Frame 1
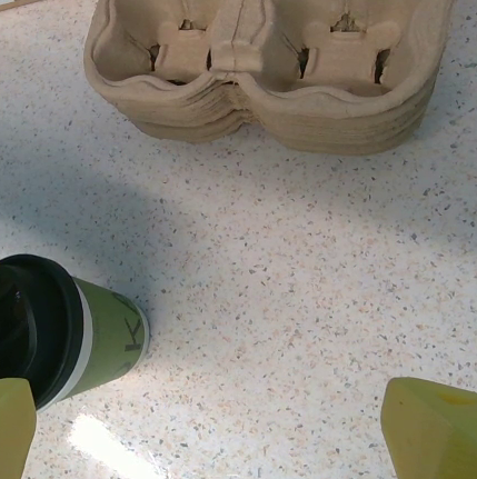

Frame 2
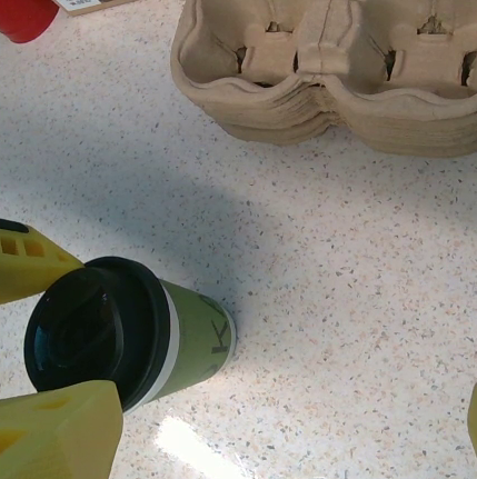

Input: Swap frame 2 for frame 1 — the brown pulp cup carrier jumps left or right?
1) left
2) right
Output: 1) left
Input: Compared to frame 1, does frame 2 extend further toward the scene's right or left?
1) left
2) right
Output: 1) left
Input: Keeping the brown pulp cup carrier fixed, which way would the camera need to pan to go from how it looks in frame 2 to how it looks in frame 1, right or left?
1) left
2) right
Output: 2) right
